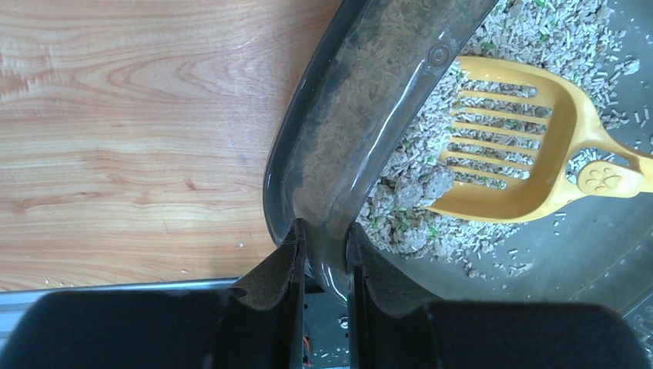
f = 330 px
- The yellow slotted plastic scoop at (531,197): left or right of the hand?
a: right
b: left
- a
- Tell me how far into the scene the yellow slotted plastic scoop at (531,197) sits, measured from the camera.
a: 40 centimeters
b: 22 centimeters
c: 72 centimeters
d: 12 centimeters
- b
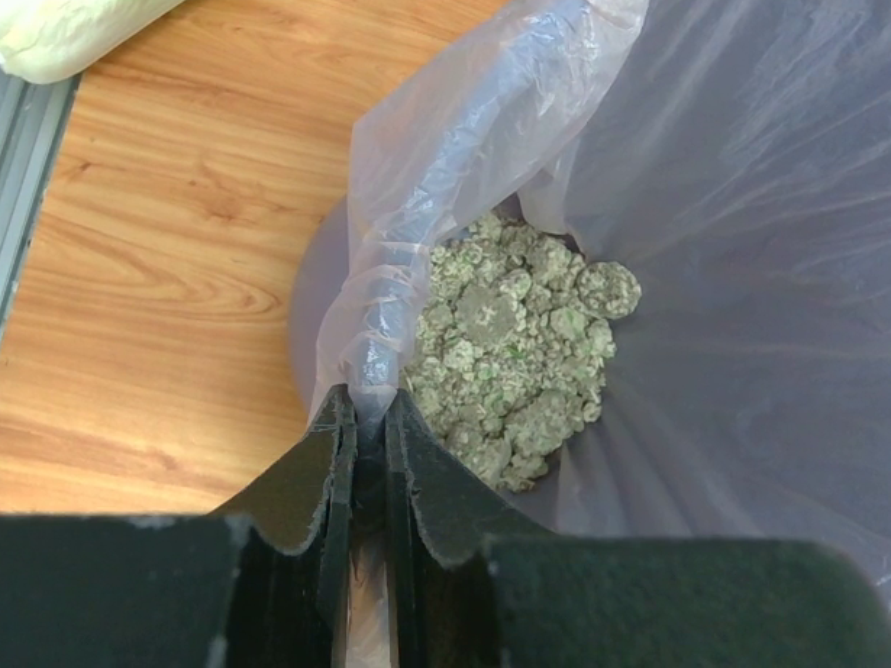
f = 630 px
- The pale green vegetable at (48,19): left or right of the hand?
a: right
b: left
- b
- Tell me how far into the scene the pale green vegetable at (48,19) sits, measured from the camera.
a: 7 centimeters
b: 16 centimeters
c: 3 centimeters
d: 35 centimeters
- d
